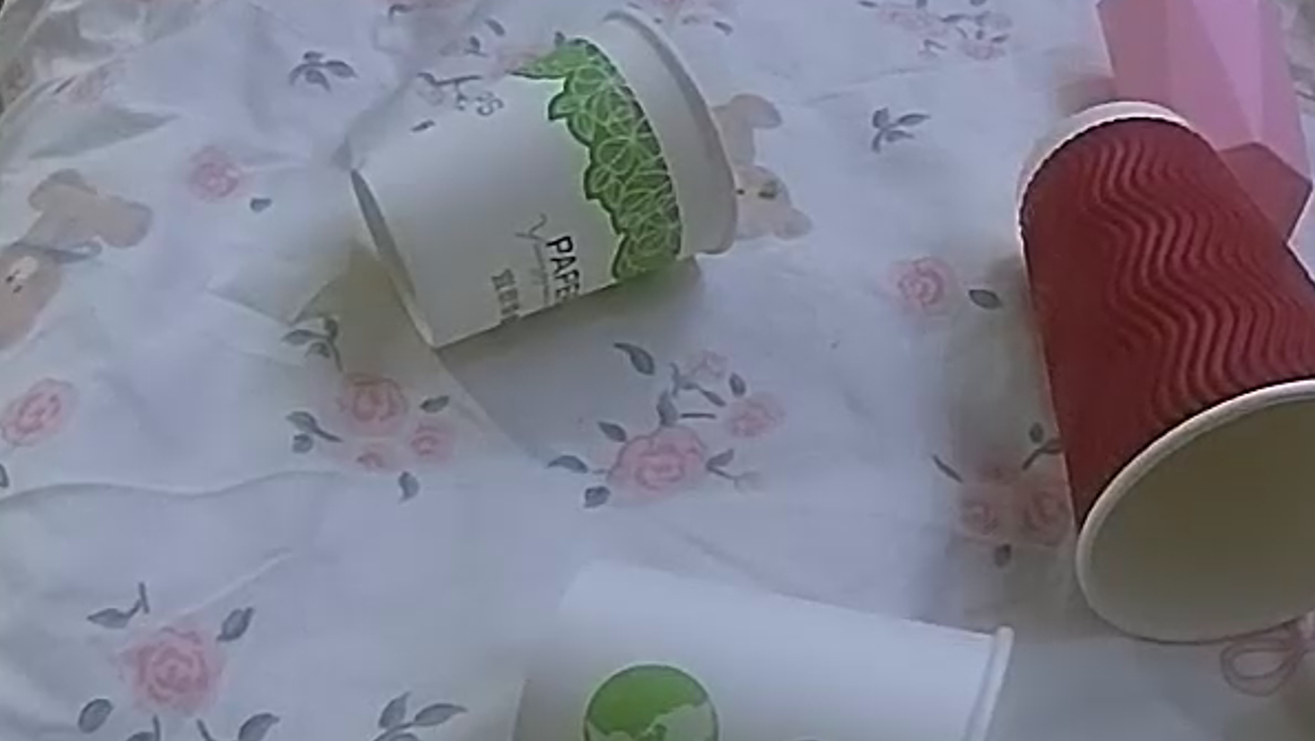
The pink faceted cup @ (1201,45) sits toward which compass direction, west or east, if this photo was taken with the camera level and looking north?
east

If this scene were split into depth-ordered layers for compositing, would the layer for the green globe sit below the layer for the pink faceted cup @ (1201,45)?
no

If a lamp at the camera lit two equally pale objects, which would get more light, the green globe or the pink faceted cup @ (1201,45)?
the green globe

If a horizontal line swept down the image from its top edge, which would it touch first, the green globe or the red ribbed cup @ (1201,377)?
the red ribbed cup

